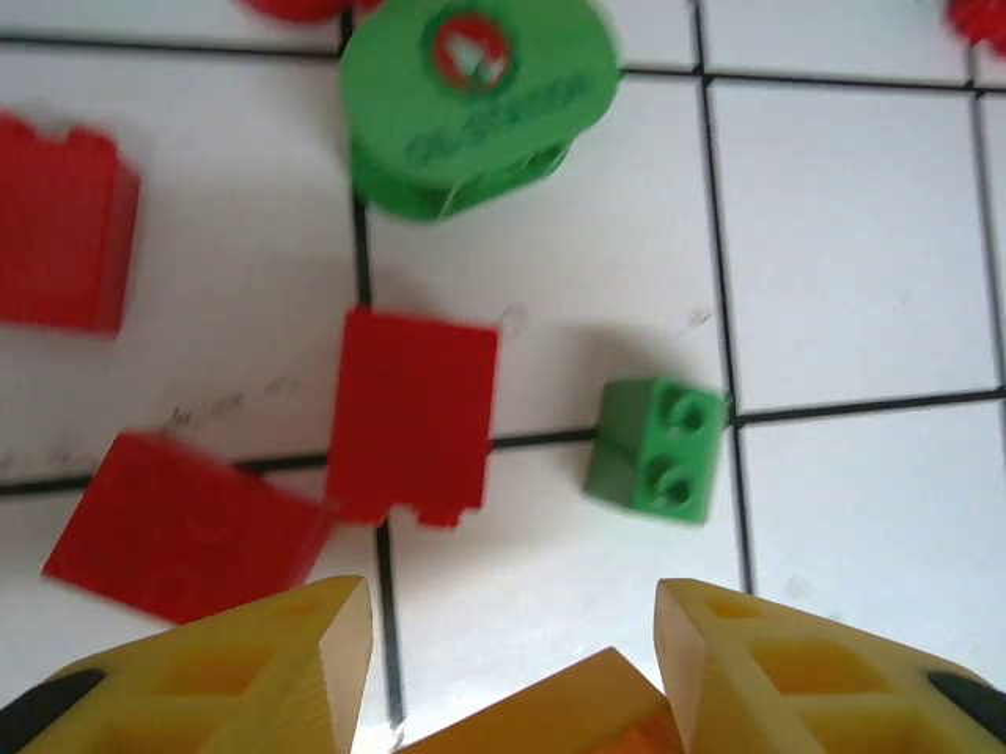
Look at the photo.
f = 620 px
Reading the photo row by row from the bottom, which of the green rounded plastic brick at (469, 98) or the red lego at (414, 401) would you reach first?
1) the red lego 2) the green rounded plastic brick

1)

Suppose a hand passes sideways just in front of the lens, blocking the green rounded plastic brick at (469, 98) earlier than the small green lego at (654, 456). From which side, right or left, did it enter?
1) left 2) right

1)

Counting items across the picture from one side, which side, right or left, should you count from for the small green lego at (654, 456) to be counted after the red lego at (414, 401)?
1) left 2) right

1)

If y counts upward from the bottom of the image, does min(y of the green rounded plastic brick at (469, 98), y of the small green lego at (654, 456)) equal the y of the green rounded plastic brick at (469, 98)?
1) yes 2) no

2)

